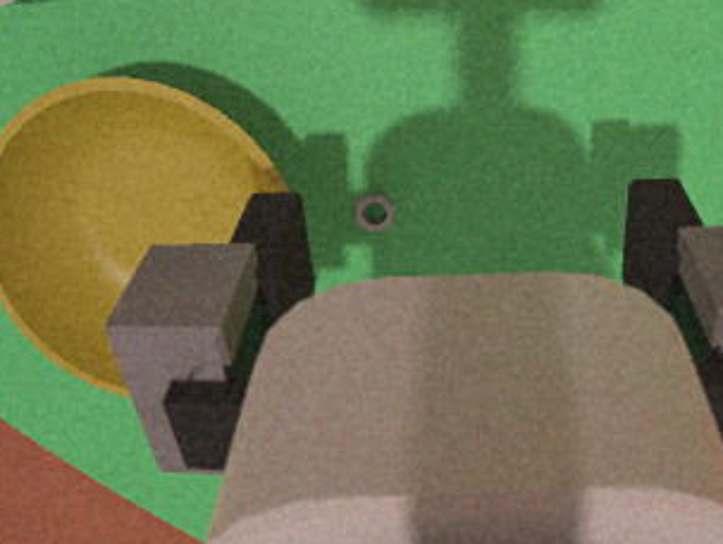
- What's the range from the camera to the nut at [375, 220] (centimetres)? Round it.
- About 21 cm
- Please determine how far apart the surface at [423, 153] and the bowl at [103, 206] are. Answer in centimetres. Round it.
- About 9 cm
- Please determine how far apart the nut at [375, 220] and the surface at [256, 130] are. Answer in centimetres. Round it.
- About 4 cm
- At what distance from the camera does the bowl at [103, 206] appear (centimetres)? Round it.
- About 21 cm
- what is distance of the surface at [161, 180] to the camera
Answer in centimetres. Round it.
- About 21 cm
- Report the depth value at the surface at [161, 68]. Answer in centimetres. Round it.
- About 20 cm
